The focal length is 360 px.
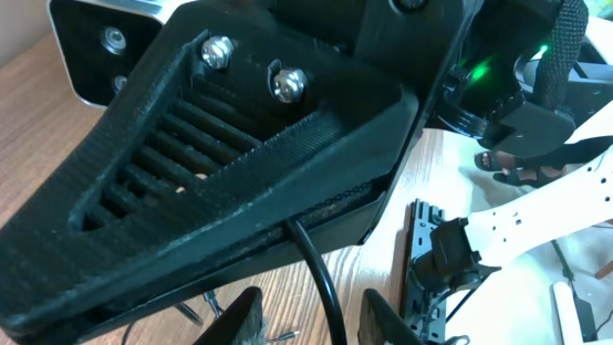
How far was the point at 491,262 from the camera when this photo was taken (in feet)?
1.382

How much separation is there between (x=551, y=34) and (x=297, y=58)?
0.121 meters

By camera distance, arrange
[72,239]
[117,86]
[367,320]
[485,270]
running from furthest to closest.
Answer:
[485,270], [117,86], [367,320], [72,239]

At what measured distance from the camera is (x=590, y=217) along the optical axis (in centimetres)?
34.4

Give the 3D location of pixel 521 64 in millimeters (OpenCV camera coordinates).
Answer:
(95, -48, 155)

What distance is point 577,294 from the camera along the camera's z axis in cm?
155.7

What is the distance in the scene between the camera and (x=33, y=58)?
0.609m

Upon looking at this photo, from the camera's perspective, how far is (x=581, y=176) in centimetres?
35.3

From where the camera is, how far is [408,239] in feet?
2.017

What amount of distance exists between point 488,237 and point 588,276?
1694 mm

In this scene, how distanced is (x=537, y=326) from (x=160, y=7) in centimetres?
171.9

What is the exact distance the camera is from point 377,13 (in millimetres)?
72

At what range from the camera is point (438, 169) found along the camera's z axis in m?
0.742

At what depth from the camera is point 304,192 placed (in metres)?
0.070

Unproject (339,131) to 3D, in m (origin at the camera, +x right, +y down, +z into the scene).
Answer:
(0.006, -0.008, 0.070)

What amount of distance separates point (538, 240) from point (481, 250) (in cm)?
6.4

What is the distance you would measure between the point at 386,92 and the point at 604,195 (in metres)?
0.376

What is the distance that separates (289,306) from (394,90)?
48.3cm

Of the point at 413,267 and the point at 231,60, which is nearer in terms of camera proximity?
the point at 231,60

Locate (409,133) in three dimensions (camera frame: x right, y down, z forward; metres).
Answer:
(0.024, -0.009, 0.084)

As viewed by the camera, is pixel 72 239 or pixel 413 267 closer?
pixel 72 239

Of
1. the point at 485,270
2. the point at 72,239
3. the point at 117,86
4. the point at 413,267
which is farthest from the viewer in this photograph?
the point at 413,267

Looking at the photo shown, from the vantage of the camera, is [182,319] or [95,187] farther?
[182,319]
